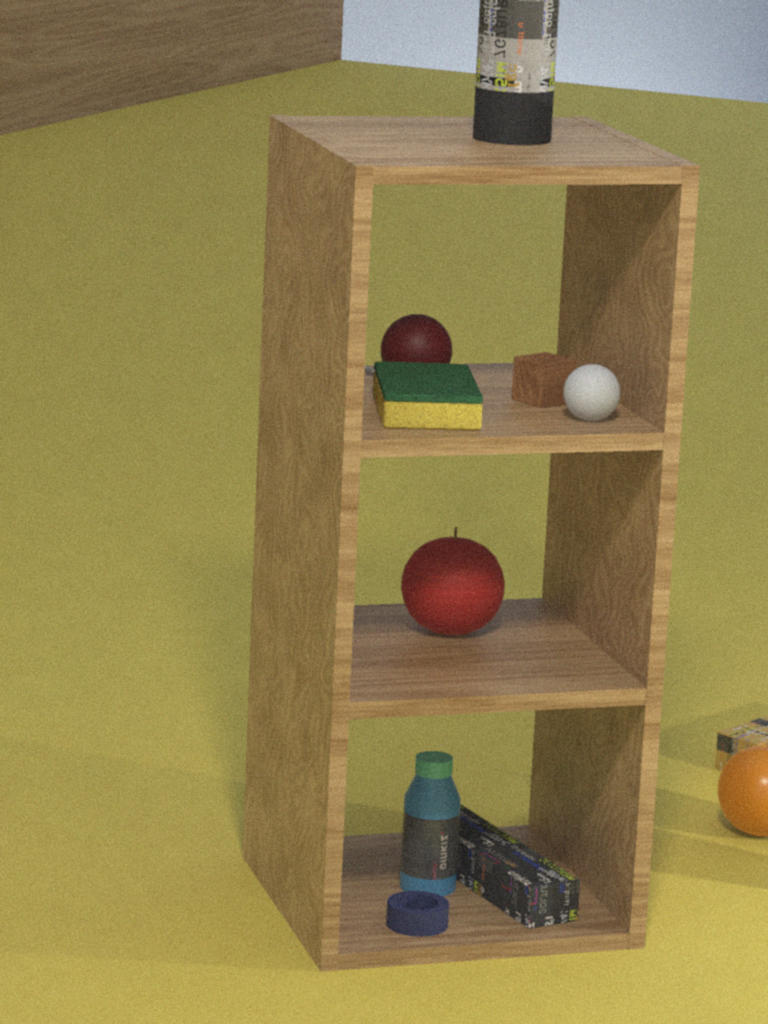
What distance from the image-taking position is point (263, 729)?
8.678 ft

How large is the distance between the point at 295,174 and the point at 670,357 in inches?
12.55

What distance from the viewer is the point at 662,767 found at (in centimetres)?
299.4

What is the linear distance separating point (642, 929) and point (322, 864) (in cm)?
26.9

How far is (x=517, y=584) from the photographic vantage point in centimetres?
355.7

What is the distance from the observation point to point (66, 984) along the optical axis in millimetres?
2453

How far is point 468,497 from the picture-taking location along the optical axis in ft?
12.830

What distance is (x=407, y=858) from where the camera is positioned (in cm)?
262.2

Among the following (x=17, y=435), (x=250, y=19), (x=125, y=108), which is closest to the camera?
(x=17, y=435)

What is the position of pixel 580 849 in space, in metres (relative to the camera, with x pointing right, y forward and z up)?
(0.160, 2.669, -0.274)

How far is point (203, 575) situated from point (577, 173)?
48.58 inches

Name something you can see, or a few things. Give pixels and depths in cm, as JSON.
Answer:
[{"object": "block", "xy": [541, 378], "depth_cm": 251.9}, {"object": "ball", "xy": [591, 392], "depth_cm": 246.5}]

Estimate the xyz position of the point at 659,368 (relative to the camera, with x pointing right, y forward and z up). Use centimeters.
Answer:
(20.7, 246.9, 10.8)

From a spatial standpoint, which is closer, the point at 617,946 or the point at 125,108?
the point at 617,946

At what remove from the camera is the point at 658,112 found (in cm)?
727.7

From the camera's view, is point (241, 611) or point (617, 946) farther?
point (241, 611)

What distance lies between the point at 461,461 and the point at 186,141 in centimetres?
260.0

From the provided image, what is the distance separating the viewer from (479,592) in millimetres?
2590
